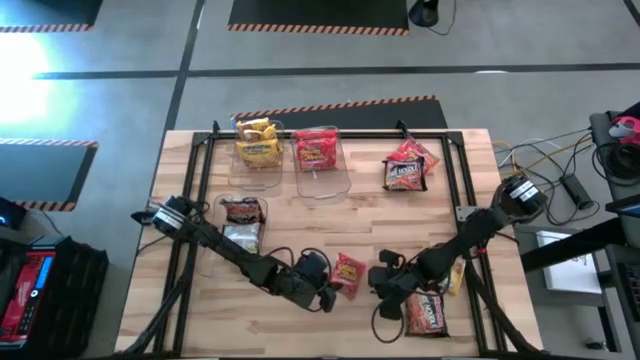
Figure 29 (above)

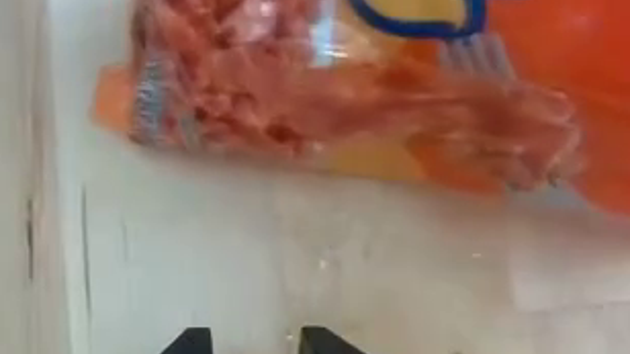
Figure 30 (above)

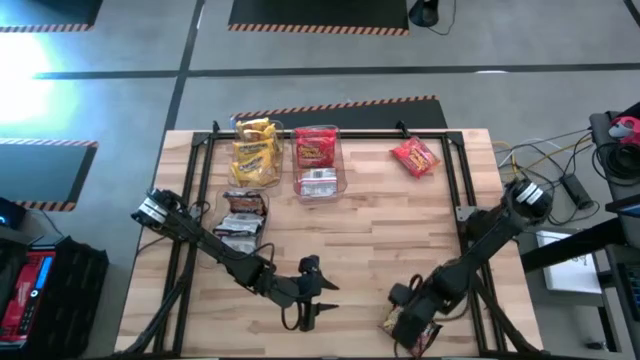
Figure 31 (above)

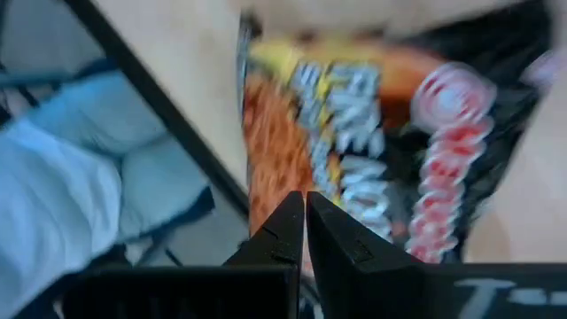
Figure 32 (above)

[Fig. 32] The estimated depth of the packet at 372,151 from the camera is 4.5 inches.
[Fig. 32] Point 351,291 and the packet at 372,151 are 2.6 inches apart.
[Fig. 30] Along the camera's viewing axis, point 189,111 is 4.7 inches out.
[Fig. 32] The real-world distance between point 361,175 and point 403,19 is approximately 2.6 inches.
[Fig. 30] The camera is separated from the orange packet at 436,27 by 4.1 inches.
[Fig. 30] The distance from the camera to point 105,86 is 5.8 inches.
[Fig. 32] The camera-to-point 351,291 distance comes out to 2.4 inches.
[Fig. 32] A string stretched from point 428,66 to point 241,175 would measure 5.0 inches.
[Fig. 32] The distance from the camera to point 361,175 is 4.7 inches.
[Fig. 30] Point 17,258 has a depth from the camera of 5.3 inches.
